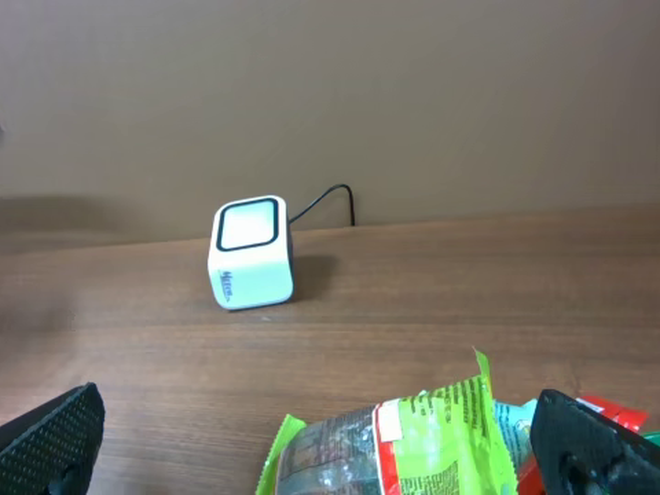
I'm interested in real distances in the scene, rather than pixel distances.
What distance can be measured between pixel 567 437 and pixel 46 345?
557 millimetres

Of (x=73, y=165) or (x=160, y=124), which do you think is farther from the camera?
(x=73, y=165)

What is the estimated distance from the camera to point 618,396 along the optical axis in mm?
307

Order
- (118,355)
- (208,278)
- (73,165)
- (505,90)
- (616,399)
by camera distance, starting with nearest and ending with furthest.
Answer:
(616,399) < (118,355) < (505,90) < (208,278) < (73,165)

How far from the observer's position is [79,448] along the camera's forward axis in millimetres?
85

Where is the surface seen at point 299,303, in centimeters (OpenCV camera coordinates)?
(-3.4, 6.1, 48.6)

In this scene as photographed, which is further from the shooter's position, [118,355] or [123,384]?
[118,355]

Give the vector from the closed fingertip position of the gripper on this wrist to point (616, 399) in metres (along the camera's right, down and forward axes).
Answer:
(0.197, 0.068, 0.210)

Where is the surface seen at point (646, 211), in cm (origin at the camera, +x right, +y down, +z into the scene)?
(37.6, -4.3, 53.6)

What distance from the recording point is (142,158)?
0.66m

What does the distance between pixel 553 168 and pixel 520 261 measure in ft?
0.51

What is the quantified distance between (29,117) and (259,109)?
1.222 feet

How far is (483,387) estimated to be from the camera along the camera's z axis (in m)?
0.26

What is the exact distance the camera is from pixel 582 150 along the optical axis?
0.54 m

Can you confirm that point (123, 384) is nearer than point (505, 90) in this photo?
Yes

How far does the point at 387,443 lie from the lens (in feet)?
0.78

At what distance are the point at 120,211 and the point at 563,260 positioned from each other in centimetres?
64.0

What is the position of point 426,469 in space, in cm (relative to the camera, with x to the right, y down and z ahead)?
(4.8, 11.0, 22.1)

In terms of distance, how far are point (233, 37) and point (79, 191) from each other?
37.2 centimetres

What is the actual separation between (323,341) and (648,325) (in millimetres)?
269

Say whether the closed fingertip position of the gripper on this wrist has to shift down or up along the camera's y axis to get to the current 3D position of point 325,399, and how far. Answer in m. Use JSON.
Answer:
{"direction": "down", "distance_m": 0.085}

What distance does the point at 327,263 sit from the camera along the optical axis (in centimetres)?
55.8

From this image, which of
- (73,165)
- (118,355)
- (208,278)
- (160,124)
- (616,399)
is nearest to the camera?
(616,399)

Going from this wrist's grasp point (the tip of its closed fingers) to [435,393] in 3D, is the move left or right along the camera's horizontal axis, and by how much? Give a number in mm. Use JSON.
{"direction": "right", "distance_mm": 63}

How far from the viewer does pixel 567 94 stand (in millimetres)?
514

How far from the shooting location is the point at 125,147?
657mm

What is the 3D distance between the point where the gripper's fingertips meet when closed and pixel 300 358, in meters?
0.31
